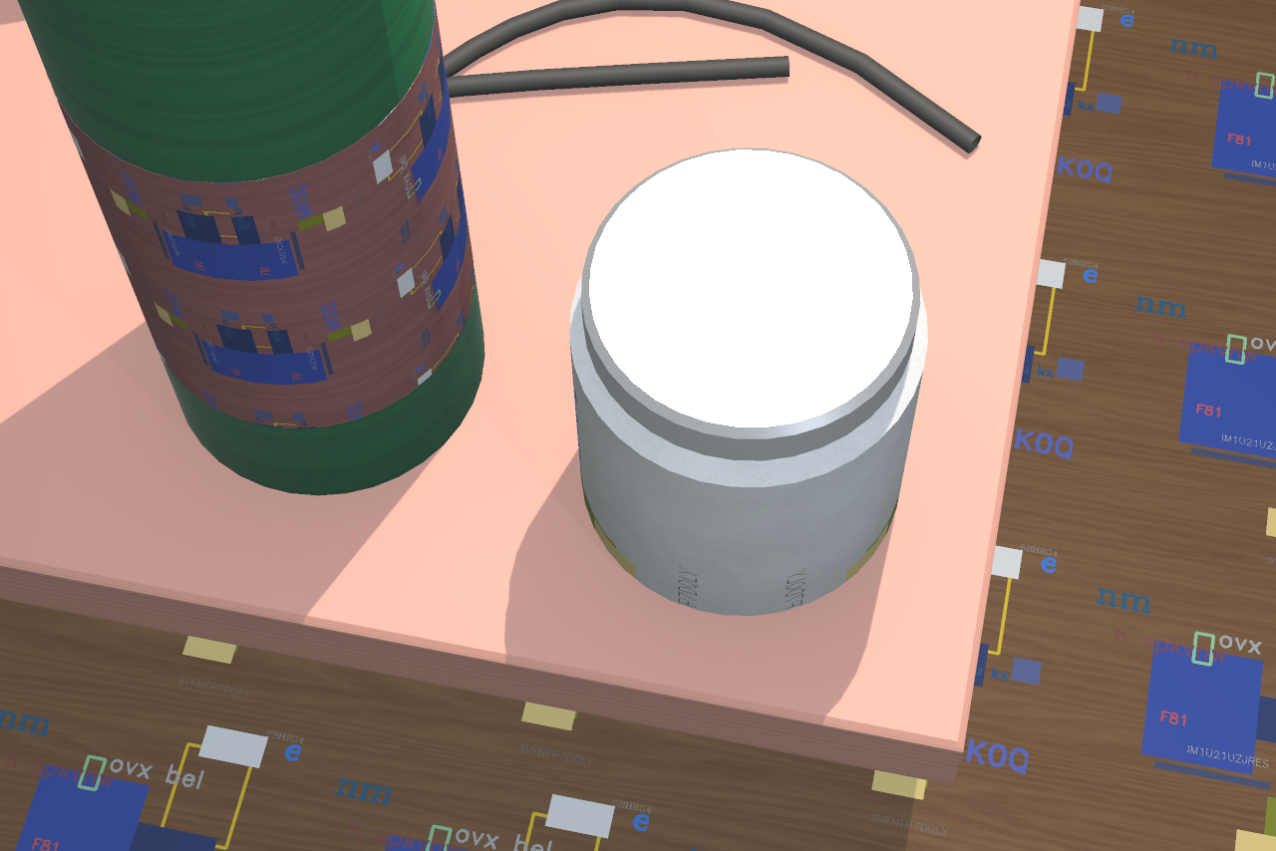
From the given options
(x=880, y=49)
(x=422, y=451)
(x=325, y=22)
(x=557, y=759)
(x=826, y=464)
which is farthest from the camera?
(x=557, y=759)

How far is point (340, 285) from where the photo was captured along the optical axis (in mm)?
551

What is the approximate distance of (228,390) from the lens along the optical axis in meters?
0.594

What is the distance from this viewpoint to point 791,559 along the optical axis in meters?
0.589

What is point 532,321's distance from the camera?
66.7 cm

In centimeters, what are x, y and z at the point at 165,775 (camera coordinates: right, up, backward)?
(-26.8, -19.9, -133.2)

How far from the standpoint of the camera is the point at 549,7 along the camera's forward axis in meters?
0.710

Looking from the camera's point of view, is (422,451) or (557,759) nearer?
(422,451)

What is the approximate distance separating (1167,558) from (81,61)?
1.014 m

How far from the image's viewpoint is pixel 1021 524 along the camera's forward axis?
139.6 cm

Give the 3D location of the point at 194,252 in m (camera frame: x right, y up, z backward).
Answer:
(-0.101, 0.039, -0.533)

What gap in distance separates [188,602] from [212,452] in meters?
0.043

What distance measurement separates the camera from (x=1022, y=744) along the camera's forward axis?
1333 mm

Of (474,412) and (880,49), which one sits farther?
(880,49)

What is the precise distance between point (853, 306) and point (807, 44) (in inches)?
7.04

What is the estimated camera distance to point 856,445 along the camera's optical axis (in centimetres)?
55.2

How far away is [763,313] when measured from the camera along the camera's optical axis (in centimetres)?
54.8

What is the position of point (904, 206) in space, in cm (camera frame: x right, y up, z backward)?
(7.8, 6.4, -68.3)

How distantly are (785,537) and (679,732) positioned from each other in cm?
77.7

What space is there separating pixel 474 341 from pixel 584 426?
0.068 m

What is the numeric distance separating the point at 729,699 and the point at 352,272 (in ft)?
0.509

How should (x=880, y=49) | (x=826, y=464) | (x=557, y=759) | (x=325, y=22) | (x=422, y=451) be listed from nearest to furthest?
(x=325, y=22) → (x=826, y=464) → (x=422, y=451) → (x=880, y=49) → (x=557, y=759)
